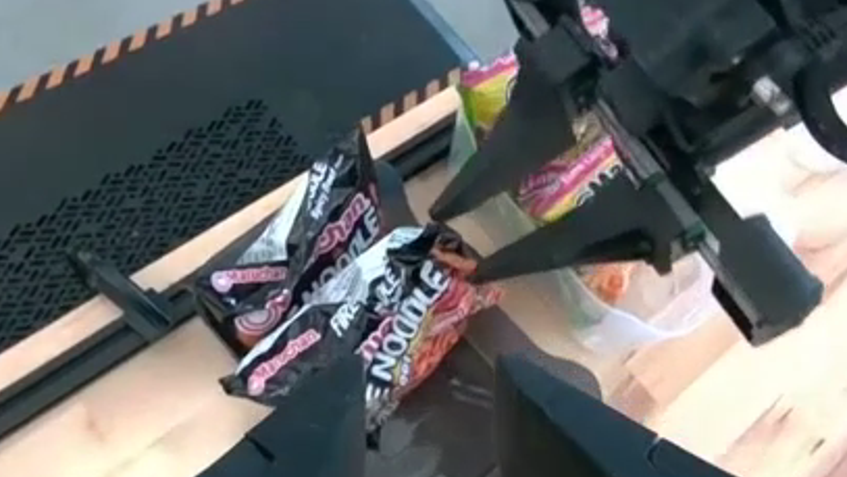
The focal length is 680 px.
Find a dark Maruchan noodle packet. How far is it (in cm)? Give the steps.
Position in the image: (390, 311)
Edges: (321, 288), (410, 390)
Apparent size = √((410 − 321)² + (390 − 288)²) = 135 px
Physical size ≈ 6.9 cm
Depth = focal length × physical size ÷ apparent size = 680 × 6.9 ÷ 135 = 34.8 cm
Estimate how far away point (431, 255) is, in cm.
32.3
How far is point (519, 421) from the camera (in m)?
0.09
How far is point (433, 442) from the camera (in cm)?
41.2
